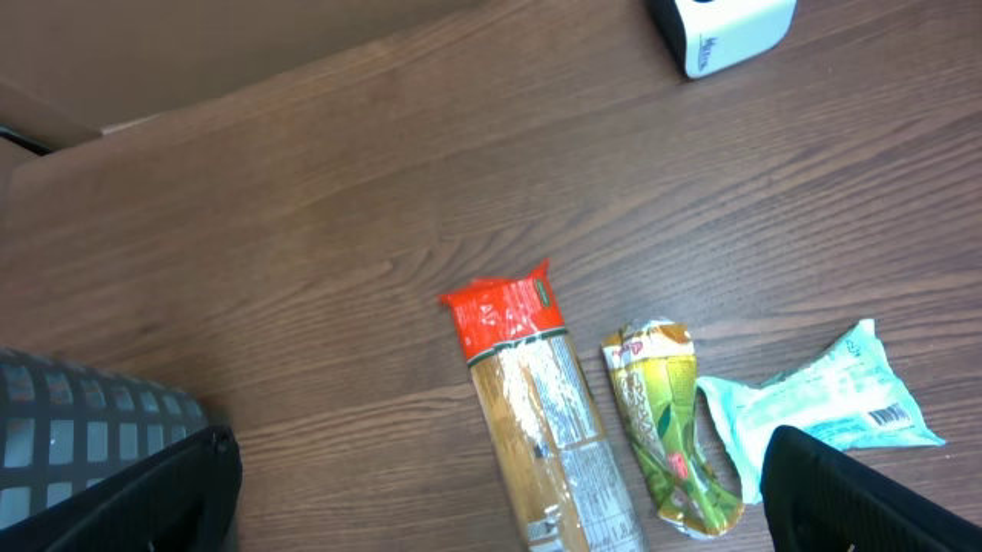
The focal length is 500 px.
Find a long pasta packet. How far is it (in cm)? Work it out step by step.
Pixel: (568, 491)
Edge pixels: (493, 438), (593, 403)
Size in the image = √((593 - 493)² + (438 - 403)²) = 106 px
Real size ≈ 7.7 cm
Depth = focal length · real size / size in the image = 500 · 7.7 / 106 = 36.3 cm
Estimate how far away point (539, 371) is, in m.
0.36
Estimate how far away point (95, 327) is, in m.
0.52
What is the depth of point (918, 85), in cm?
39.5
